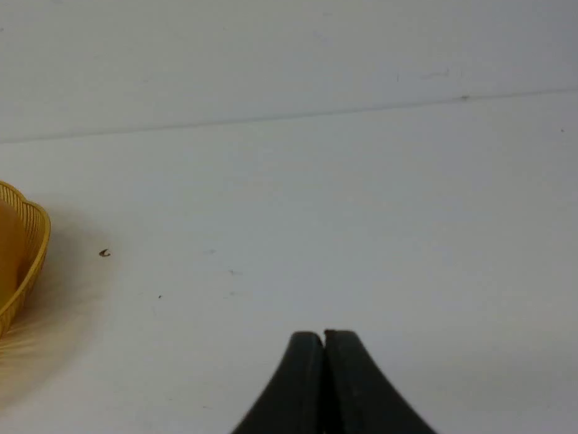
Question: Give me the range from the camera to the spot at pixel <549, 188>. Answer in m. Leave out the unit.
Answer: 0.431

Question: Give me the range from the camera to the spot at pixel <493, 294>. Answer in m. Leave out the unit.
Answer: 0.345

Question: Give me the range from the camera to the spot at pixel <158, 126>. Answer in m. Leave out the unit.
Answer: 0.592

